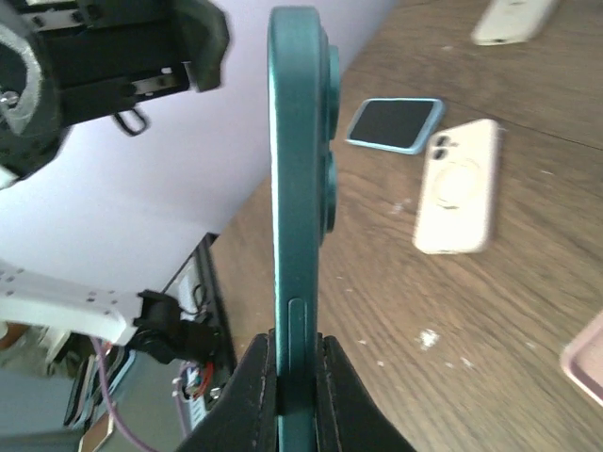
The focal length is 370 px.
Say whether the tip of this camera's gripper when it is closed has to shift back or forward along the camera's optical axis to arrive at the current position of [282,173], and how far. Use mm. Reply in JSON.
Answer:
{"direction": "back", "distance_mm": 32}

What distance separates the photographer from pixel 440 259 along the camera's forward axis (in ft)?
1.234

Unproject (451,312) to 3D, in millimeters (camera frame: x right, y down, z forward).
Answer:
(143, 81, 344)

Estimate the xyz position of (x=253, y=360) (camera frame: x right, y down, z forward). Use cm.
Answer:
(-1.0, 2.8, 7.7)

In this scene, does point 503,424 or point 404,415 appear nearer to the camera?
point 503,424

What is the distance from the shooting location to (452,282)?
35.6 cm

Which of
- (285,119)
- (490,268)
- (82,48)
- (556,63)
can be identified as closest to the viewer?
(285,119)

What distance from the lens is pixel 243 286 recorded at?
63.8cm

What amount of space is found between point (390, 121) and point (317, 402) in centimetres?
48.7

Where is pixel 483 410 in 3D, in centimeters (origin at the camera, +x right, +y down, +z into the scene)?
(14.6, 14.7, 28.9)

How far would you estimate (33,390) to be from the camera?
192.6 cm

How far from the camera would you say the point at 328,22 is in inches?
27.82

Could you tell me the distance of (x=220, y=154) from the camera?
774 mm

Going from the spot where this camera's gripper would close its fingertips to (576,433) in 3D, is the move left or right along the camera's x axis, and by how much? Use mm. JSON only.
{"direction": "right", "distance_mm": 184}

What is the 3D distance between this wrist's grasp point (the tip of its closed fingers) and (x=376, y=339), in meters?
0.320

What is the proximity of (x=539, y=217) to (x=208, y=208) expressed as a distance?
65.7 cm

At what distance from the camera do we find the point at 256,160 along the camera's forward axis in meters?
0.806

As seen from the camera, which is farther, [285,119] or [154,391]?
[154,391]

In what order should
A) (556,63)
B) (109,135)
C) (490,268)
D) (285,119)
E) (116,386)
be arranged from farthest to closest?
1. (116,386)
2. (109,135)
3. (556,63)
4. (490,268)
5. (285,119)

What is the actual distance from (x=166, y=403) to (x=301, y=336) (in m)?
0.701

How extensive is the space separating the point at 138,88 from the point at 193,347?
43.2cm

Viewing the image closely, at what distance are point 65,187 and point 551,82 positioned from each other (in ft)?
2.576

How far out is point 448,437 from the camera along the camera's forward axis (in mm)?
301

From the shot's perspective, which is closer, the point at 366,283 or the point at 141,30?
the point at 141,30

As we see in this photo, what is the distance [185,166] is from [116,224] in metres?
0.195

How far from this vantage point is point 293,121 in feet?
0.197

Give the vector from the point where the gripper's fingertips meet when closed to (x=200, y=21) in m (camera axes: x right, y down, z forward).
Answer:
(-0.056, -0.147, 0.105)
